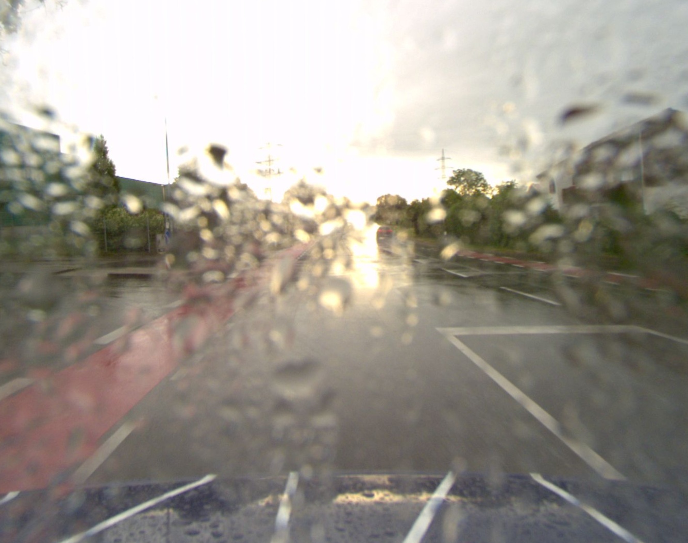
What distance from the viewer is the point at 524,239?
28.7 metres

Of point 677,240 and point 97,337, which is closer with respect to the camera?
point 97,337

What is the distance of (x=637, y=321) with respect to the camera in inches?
917

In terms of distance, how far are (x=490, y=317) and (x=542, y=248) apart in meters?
19.5

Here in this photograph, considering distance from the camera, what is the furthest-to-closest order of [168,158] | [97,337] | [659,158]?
[659,158] > [168,158] > [97,337]

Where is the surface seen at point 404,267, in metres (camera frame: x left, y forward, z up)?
(-2.21, 18.62, 0.18)

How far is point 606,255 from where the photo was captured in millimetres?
23724

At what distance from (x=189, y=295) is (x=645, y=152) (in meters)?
30.3

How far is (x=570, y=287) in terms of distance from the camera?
83.0 ft

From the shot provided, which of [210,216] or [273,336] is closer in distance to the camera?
[273,336]

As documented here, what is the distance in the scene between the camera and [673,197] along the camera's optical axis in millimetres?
30870

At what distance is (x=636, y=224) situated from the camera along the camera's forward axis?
22954mm

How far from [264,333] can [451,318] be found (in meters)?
3.39

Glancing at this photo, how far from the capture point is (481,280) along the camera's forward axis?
3523cm

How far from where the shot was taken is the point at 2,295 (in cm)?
1120

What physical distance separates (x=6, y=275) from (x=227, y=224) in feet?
64.3

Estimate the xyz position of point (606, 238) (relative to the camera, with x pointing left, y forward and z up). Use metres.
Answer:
(-12.31, 23.87, 1.68)

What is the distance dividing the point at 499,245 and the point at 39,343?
2938 cm

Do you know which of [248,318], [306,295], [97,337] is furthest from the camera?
[306,295]

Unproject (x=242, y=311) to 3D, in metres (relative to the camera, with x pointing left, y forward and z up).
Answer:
(2.19, 9.74, -0.82)

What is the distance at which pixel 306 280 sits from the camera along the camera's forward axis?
611 inches

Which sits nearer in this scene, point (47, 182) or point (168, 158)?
point (168, 158)

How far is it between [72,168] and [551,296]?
1394 inches
